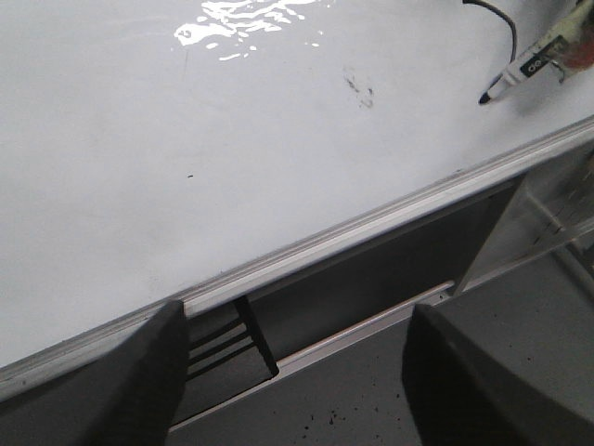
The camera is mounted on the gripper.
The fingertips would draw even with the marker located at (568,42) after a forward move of 0.191 m.
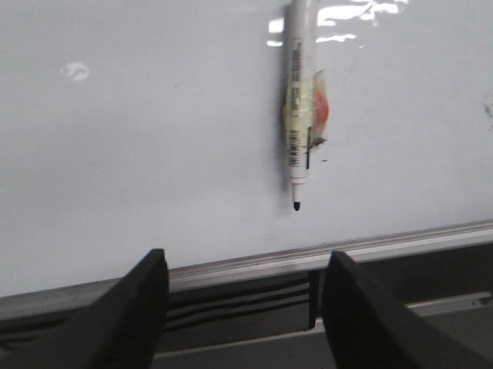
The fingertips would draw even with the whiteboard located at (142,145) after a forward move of 0.147 m.
